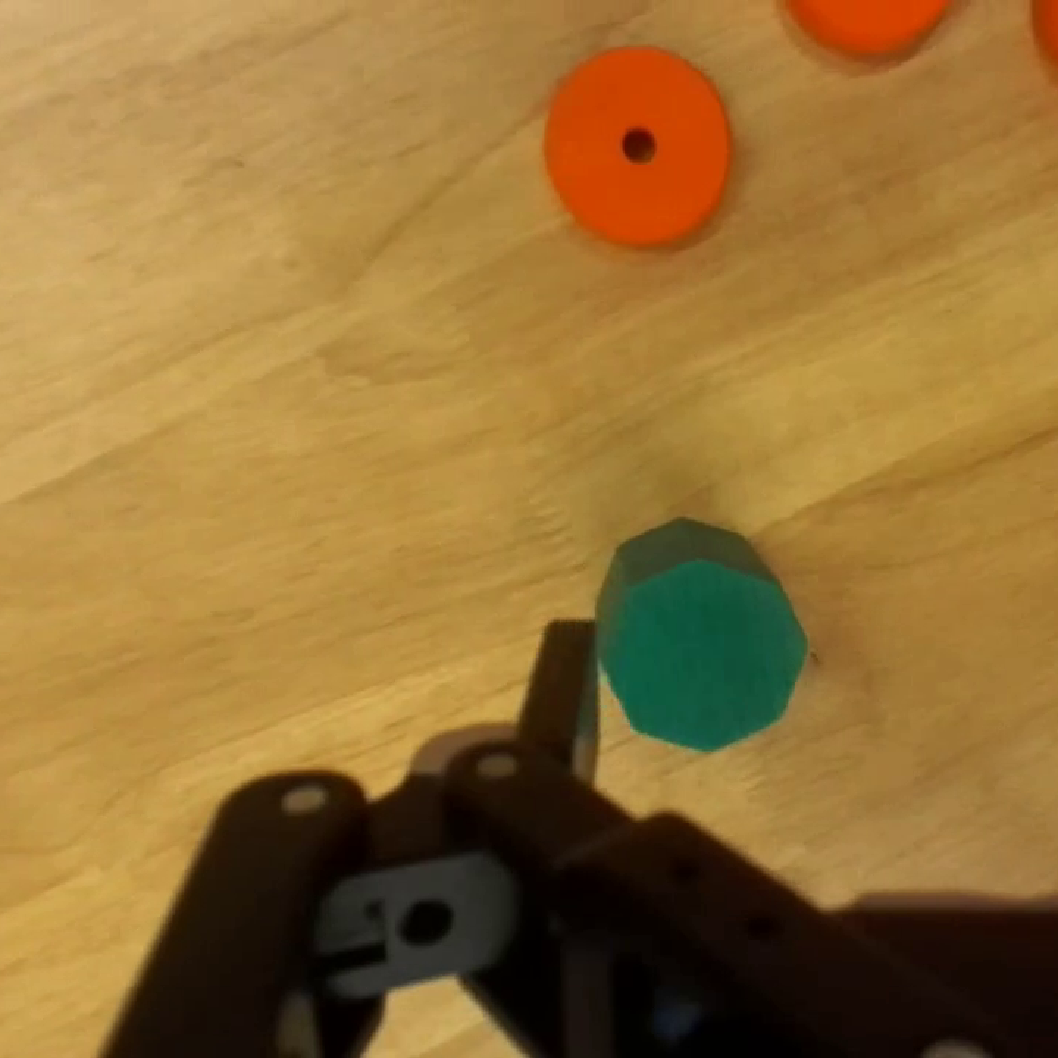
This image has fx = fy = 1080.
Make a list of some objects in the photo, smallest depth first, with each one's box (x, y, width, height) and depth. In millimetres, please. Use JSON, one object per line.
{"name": "green octagonal block", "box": [597, 519, 210, 232], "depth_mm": 202}
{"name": "orange round disc", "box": [545, 47, 187, 200], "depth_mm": 213}

